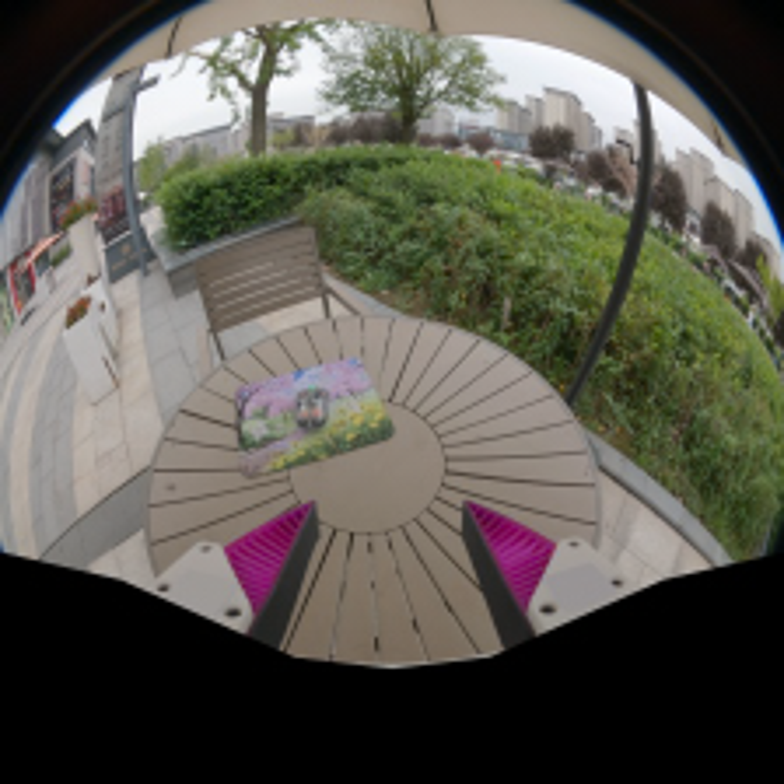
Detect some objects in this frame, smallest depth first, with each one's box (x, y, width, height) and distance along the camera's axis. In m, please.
1. colorful floral placemat: [234, 357, 158, 119]; 0.538 m
2. brown slatted chair: [196, 224, 175, 154]; 1.006 m
3. green hedge: [158, 147, 283, 101]; 2.521 m

